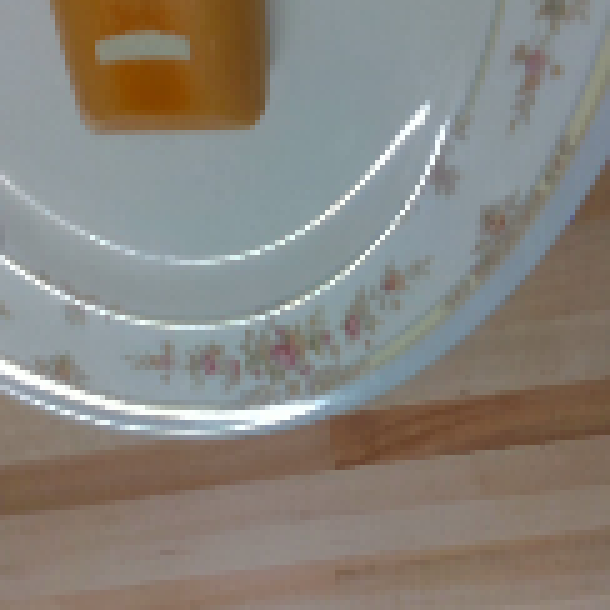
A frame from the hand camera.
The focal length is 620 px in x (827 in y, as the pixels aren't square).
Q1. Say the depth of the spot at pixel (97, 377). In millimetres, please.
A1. 203 mm.

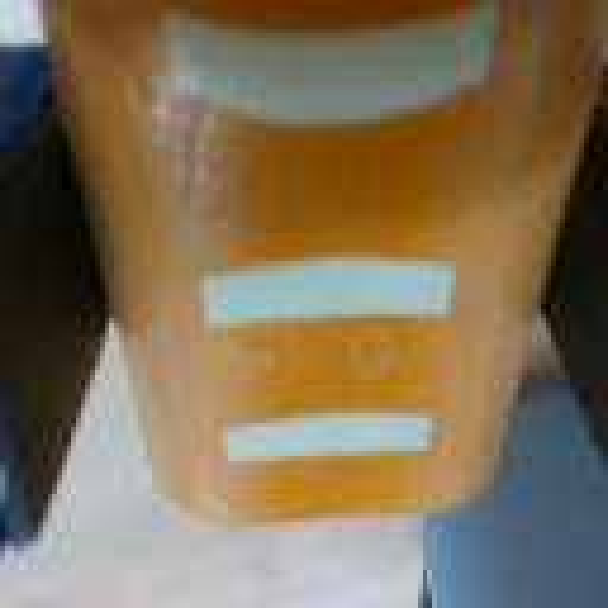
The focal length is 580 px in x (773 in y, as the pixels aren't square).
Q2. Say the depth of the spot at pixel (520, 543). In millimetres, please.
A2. 149 mm.

